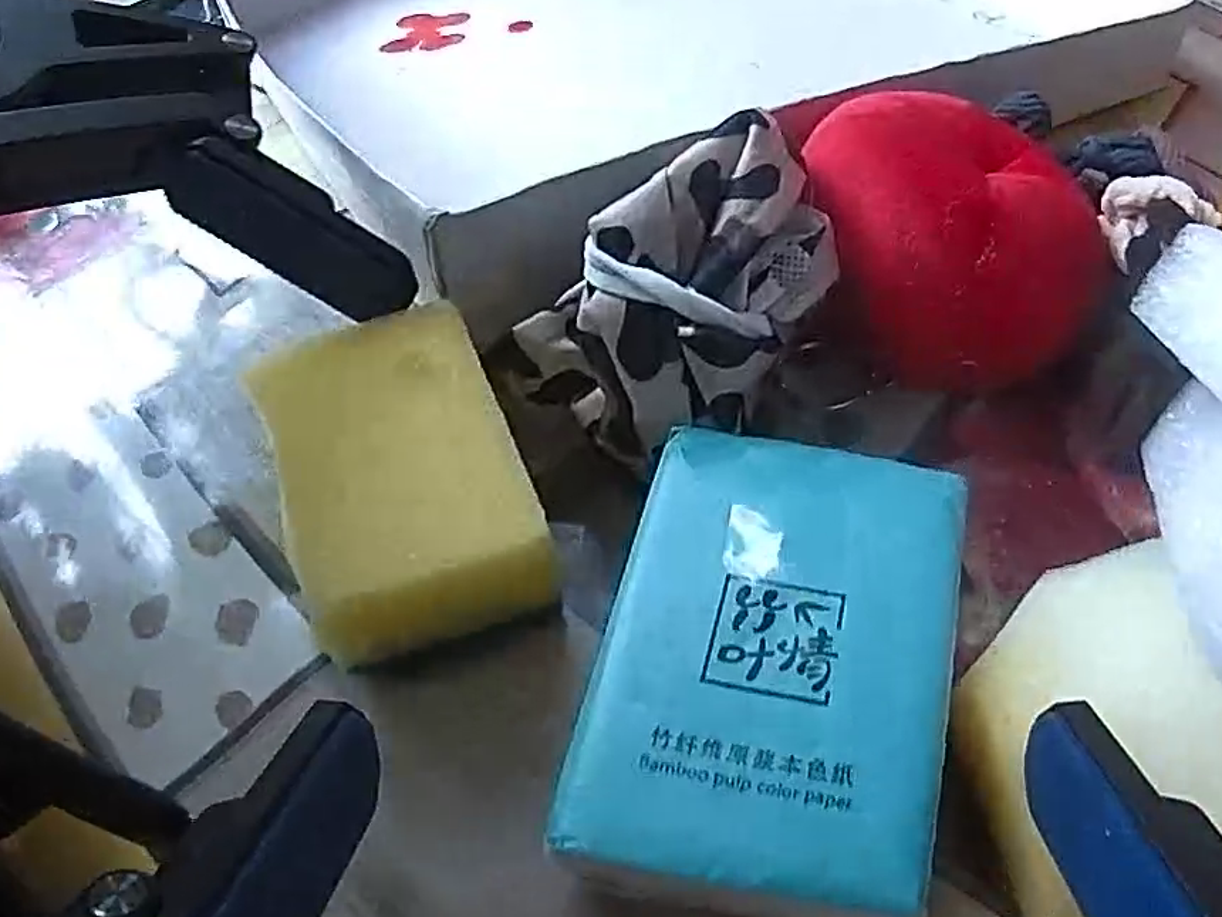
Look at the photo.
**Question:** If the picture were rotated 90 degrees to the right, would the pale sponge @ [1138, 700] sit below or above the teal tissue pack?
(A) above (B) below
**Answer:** B

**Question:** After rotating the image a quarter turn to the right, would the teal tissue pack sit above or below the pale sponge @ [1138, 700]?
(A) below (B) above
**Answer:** B

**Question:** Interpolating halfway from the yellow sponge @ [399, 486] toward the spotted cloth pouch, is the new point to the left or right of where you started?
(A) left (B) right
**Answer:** B

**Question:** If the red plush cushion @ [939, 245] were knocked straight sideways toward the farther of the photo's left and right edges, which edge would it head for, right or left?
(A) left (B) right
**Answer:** A

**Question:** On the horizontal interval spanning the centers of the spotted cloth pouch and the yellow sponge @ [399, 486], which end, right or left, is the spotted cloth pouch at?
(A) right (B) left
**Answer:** A

